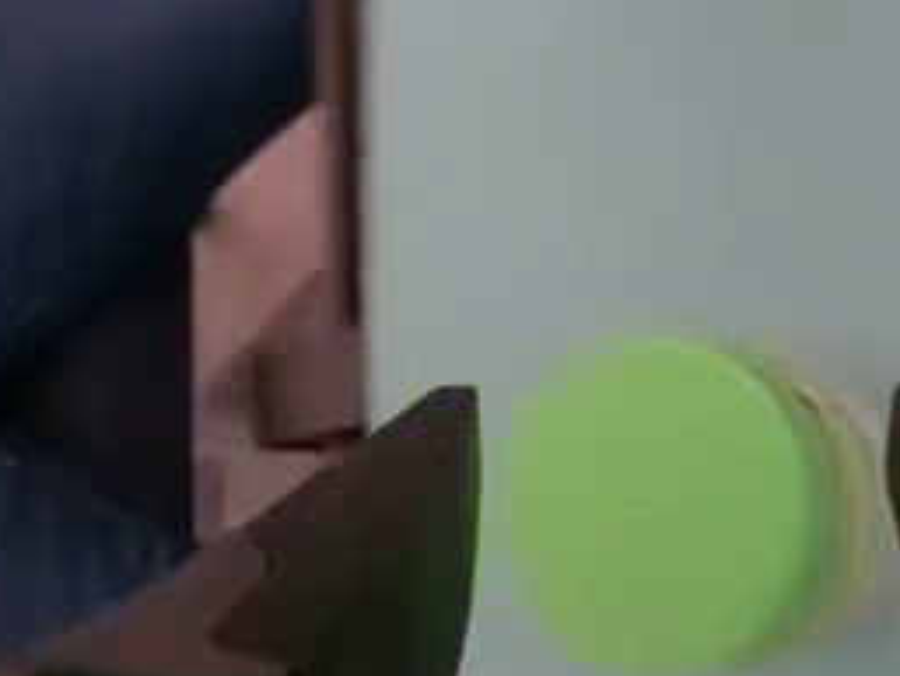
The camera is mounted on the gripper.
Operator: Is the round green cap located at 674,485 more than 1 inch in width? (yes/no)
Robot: Yes.
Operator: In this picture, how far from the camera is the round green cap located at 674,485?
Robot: 143 millimeters.
